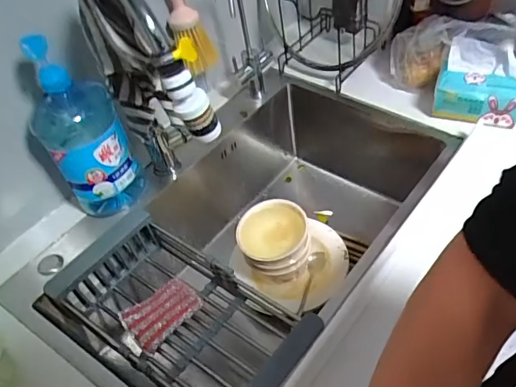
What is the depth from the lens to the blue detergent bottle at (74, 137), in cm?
66.4
